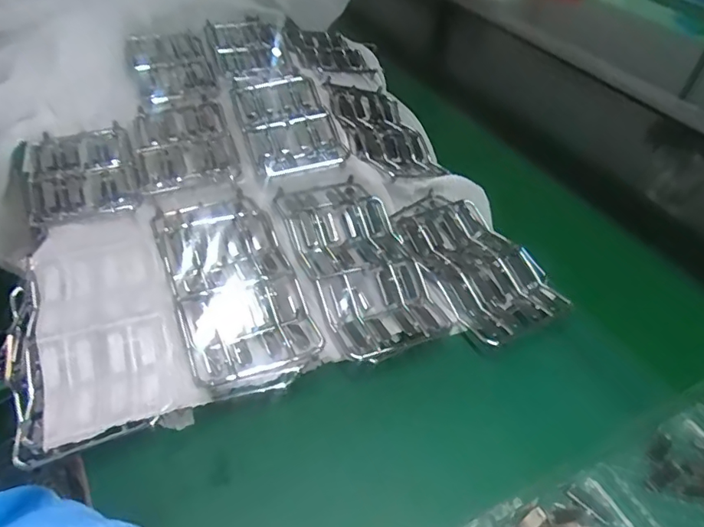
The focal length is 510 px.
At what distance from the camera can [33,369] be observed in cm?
35.2

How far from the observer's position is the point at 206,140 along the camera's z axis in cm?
53.1

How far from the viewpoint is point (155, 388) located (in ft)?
1.069

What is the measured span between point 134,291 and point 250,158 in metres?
0.186

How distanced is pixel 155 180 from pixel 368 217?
212 millimetres

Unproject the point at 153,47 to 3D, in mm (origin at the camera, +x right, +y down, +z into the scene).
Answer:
(-305, -334, 788)

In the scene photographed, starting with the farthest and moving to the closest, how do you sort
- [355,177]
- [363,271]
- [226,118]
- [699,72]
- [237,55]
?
[699,72] > [237,55] > [226,118] > [355,177] > [363,271]

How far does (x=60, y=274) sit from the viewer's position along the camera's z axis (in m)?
0.390

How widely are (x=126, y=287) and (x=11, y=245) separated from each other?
13.57 inches

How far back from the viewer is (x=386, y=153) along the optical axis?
55.3 cm

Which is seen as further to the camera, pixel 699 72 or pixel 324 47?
pixel 699 72

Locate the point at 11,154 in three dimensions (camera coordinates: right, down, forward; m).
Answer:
(-0.410, -0.132, 0.617)

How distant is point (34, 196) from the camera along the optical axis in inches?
19.95

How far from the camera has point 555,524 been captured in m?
0.305

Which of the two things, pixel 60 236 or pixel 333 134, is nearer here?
pixel 60 236

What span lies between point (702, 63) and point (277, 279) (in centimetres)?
127.9

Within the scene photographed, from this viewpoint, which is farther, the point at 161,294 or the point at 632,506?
the point at 161,294

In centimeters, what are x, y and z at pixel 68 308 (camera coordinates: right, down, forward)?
(-20.6, 3.3, 37.0)

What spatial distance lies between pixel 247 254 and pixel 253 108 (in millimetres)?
214

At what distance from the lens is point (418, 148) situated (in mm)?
567

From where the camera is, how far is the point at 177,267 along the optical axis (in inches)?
16.00

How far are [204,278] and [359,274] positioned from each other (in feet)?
0.400

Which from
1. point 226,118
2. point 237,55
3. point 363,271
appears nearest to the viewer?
point 363,271
